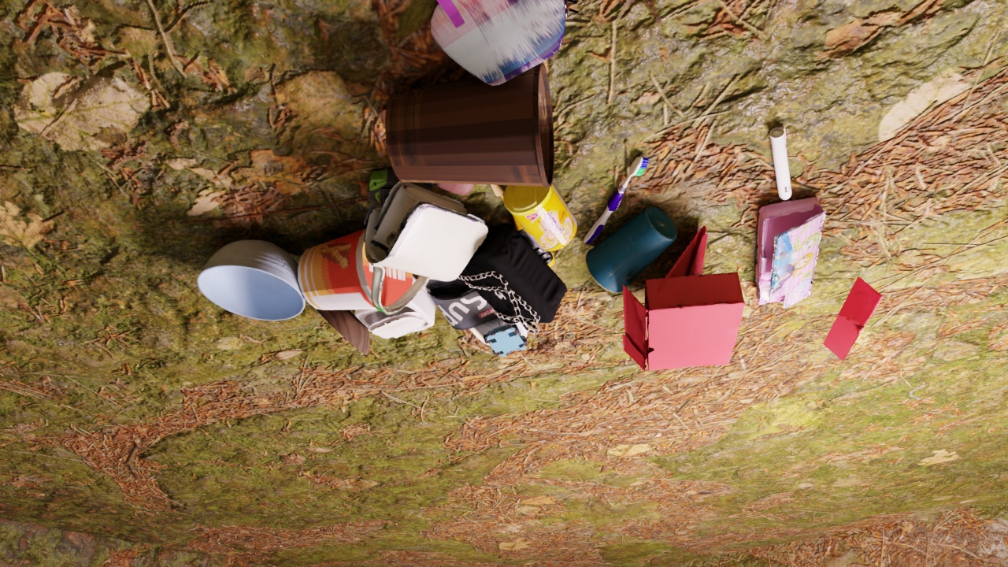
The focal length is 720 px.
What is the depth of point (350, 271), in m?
0.97
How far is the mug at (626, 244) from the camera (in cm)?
102.9
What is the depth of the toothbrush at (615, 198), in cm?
98.8
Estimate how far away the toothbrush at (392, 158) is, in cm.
89.3
